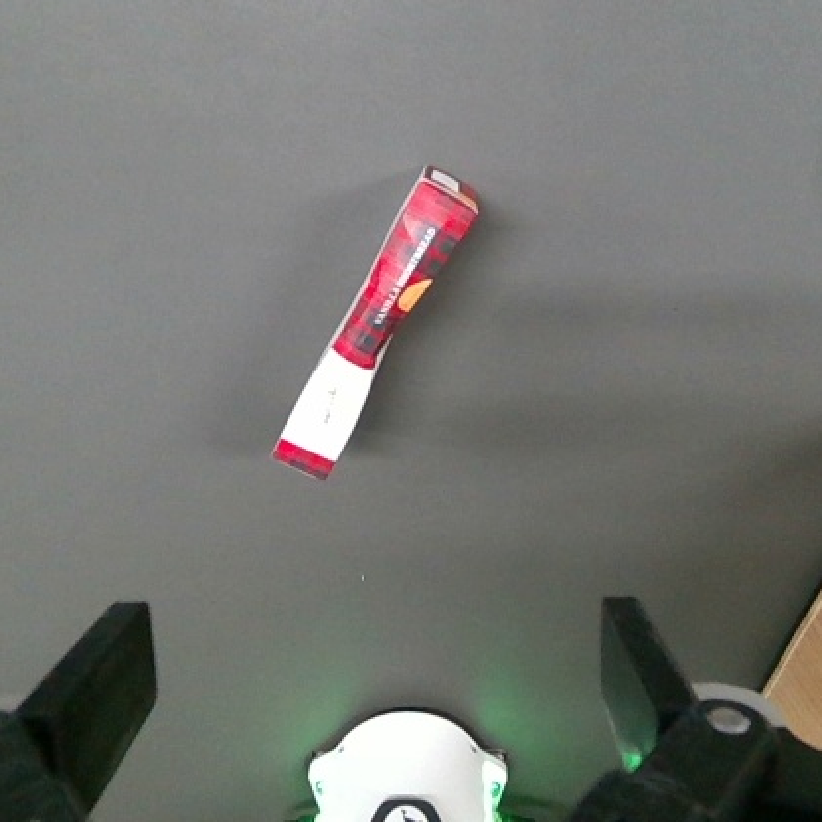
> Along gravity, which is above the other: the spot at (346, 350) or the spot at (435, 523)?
The spot at (346, 350) is higher.
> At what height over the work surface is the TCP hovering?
The drop is 43.0 centimeters.
